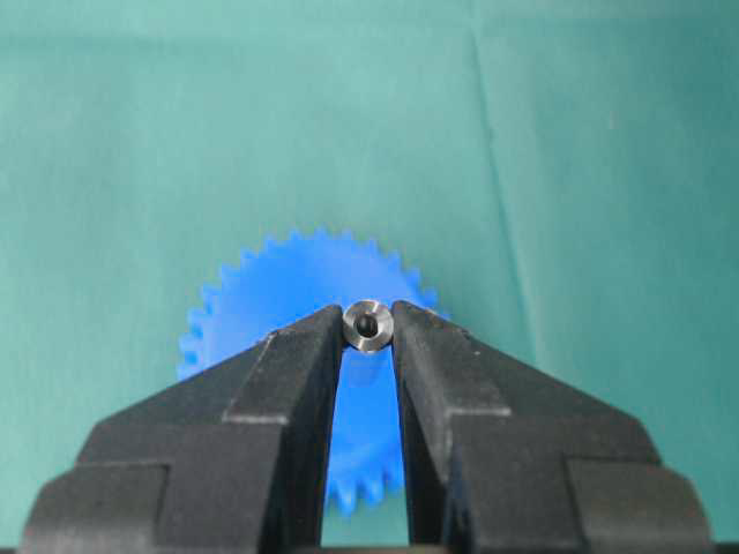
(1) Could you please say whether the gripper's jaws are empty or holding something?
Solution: The jaws are holding a small, round-ended metallic piece between their tips.
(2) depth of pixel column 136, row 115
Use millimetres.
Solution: 316mm
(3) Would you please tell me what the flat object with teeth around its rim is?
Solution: It is a blue gear that looks like plastic.
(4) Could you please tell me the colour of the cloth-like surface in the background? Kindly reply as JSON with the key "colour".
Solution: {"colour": "green"}
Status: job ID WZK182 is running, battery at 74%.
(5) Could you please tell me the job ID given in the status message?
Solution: It's WZK182.
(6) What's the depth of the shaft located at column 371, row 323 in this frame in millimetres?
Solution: 163mm
